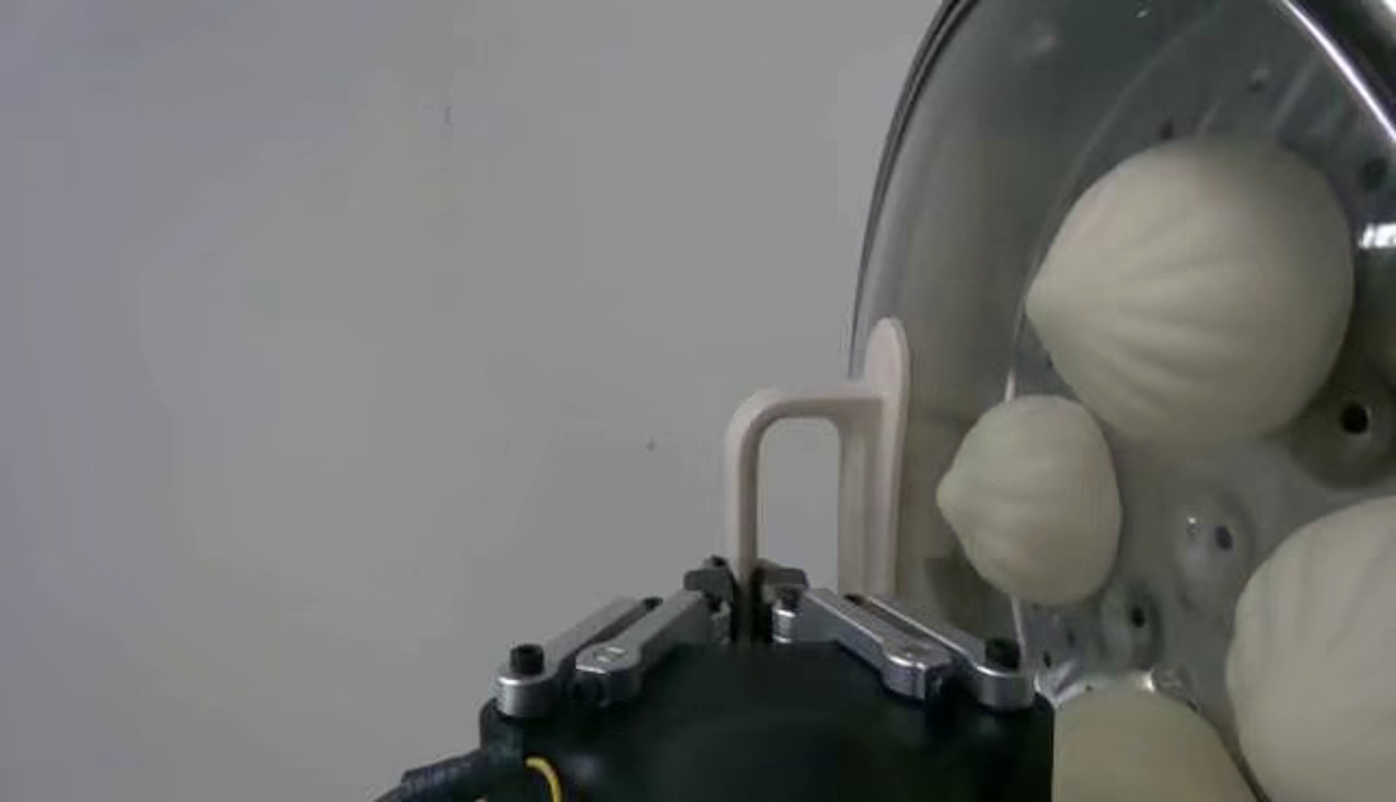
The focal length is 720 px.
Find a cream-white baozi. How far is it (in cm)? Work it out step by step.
Location: (1189, 293)
Opposite edges: (1124, 435), (1274, 147)
Apparent size = √((1274 - 1124)² + (435 - 147)²) = 325 px
Actual size ≈ 7.5 cm
Depth = focal length · actual size / apparent size = 720 · 7.5 / 325 = 16.6 cm
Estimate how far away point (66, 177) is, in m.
0.47
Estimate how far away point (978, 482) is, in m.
0.26
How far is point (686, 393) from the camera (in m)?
0.50
